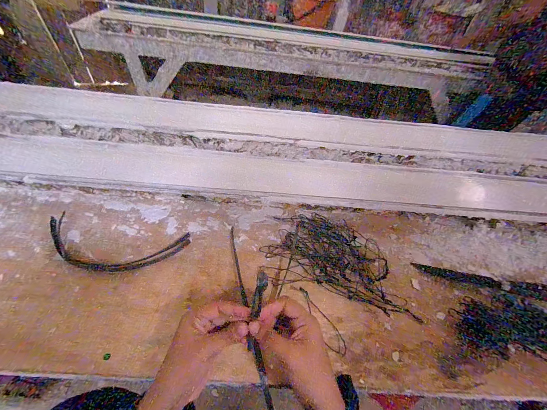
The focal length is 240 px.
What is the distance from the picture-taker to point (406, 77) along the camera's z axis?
1342 millimetres

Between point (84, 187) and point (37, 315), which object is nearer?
point (37, 315)

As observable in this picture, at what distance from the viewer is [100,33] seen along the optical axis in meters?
1.166

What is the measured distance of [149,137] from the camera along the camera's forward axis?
0.589 metres

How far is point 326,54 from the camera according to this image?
4.140ft

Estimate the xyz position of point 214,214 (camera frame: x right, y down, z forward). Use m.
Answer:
(-0.118, 0.018, 0.476)

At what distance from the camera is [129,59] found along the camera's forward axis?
125.5 centimetres

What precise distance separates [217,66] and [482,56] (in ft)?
4.345

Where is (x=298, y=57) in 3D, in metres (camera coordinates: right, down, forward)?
(0.132, -0.778, 1.265)

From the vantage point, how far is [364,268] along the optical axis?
0.425 m

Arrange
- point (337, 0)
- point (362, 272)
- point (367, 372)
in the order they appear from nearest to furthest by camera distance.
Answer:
point (367, 372), point (362, 272), point (337, 0)

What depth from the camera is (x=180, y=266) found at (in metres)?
0.396

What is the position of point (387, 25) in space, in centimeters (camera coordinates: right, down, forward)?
(70.5, -111.6, 148.9)

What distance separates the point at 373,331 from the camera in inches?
14.27

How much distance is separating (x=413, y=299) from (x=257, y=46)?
1324 mm

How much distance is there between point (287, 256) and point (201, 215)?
185 millimetres

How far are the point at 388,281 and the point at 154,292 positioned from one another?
1.256 feet

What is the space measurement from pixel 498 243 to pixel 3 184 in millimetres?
990

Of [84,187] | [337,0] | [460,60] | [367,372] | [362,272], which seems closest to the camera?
[367,372]

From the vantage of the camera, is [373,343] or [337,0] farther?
[337,0]

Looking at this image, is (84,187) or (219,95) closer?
(84,187)

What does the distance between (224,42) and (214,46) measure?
5.9cm

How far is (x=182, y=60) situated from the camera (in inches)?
50.34
